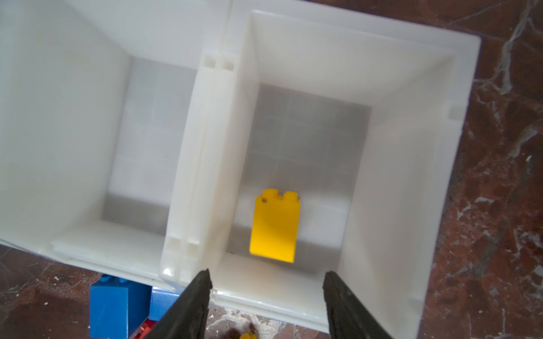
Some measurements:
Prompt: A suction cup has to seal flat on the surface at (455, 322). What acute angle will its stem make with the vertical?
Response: Approximately 0 degrees.

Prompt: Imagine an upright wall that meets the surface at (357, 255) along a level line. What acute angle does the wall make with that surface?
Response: Approximately 3 degrees.

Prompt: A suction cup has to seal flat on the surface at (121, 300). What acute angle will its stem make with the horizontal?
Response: Approximately 88 degrees.

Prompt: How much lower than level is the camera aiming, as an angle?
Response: Approximately 89 degrees.

